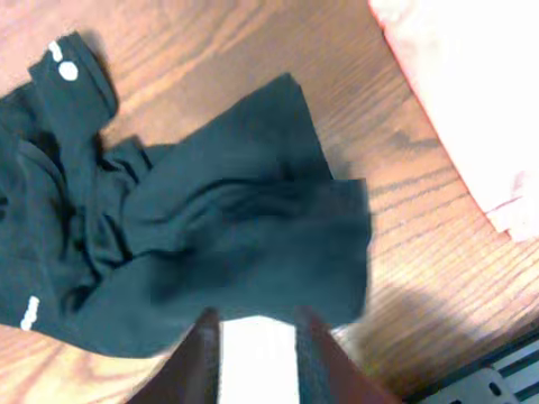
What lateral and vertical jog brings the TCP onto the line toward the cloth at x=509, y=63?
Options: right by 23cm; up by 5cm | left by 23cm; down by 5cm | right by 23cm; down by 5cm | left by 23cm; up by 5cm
right by 23cm; up by 5cm
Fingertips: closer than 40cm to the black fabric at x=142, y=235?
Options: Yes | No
Yes
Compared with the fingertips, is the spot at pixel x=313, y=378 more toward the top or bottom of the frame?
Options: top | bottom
bottom
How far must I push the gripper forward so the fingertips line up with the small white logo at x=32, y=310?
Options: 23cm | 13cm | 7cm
23cm
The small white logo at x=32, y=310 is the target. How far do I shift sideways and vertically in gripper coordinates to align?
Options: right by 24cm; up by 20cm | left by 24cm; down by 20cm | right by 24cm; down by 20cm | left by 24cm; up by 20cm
left by 24cm; down by 20cm
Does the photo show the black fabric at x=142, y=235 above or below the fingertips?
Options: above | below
above
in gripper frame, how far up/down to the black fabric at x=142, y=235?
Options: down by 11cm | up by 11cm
down by 11cm
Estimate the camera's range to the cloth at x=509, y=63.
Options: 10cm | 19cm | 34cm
34cm
